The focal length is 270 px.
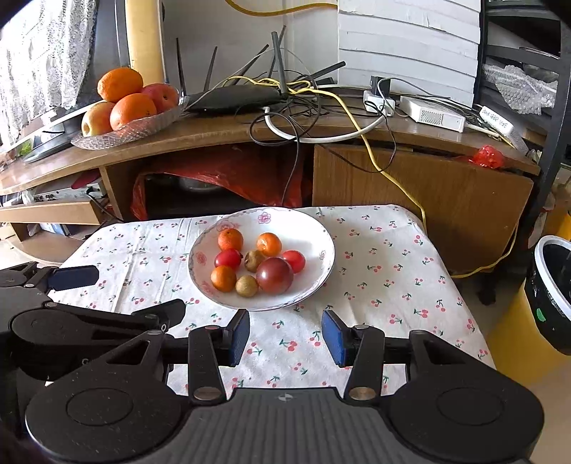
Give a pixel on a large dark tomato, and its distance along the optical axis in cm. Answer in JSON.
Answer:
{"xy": [274, 275], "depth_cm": 28.5}

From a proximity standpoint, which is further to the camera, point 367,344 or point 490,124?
point 490,124

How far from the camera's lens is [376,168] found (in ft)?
1.259

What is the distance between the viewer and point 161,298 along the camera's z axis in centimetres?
31.2

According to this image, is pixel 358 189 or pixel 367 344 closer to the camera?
pixel 367 344

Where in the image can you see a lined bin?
(551, 296)

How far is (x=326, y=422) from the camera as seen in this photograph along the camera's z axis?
0.047 m

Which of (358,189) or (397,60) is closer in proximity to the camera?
(358,189)

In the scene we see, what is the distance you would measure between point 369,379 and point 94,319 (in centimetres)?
13.4

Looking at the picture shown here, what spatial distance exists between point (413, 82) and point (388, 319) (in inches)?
24.04

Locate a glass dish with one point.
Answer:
[129, 134]

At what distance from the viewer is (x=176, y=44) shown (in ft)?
1.549

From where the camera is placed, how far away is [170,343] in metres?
0.085

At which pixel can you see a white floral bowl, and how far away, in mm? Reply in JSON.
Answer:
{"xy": [314, 236], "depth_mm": 353}

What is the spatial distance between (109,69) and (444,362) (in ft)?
2.615

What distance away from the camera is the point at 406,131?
0.356 m

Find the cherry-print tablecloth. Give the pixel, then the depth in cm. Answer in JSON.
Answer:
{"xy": [385, 271], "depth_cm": 32.9}

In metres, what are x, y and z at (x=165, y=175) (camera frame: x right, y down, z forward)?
(-0.251, -0.159, 0.493)

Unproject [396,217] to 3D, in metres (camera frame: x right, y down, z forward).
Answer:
(0.174, -0.054, 0.393)

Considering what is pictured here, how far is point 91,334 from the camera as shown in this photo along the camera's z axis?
0.313ft

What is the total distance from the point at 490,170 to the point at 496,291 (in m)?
0.409

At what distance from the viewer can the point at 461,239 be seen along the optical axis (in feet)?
1.436
